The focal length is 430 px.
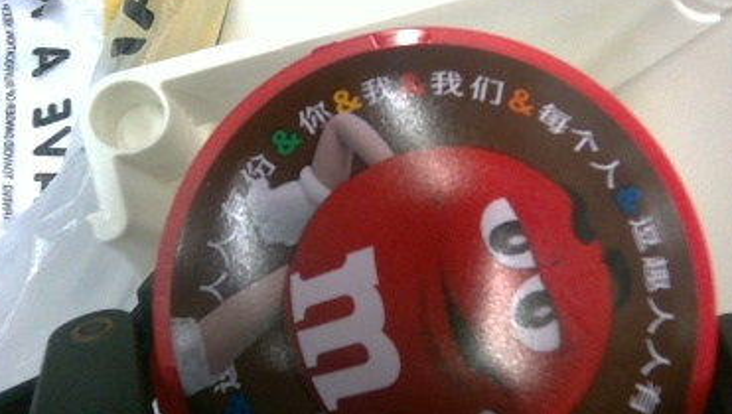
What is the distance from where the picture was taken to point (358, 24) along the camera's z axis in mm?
100

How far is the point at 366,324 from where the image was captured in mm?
63

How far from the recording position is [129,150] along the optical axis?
90 millimetres

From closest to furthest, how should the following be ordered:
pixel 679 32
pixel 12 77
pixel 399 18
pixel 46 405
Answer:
pixel 46 405 < pixel 399 18 < pixel 679 32 < pixel 12 77

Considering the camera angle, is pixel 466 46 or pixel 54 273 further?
pixel 54 273

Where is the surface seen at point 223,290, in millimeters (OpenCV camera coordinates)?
(-21, 12, 63)

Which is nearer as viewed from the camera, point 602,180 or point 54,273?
point 602,180

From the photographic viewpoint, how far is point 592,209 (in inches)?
2.58

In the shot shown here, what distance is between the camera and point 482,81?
0.067m

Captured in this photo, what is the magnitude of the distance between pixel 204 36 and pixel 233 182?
0.101 meters

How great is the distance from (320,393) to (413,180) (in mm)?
34

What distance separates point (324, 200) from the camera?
6.6 centimetres

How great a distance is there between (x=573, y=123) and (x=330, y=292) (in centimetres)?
4.5

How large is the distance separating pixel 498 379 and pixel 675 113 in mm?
150

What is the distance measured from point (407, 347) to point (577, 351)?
0.025 meters

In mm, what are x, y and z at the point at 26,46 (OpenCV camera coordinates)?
(-137, -65, 170)

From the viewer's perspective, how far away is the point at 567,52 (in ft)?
0.513

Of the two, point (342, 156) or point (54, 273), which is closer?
point (342, 156)

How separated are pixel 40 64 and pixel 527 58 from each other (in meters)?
0.190

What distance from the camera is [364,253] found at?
64 mm

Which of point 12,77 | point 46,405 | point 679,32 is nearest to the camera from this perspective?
point 46,405

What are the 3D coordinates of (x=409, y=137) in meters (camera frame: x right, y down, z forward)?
(0.007, -0.011, 0.067)

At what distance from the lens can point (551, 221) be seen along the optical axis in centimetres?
6.5
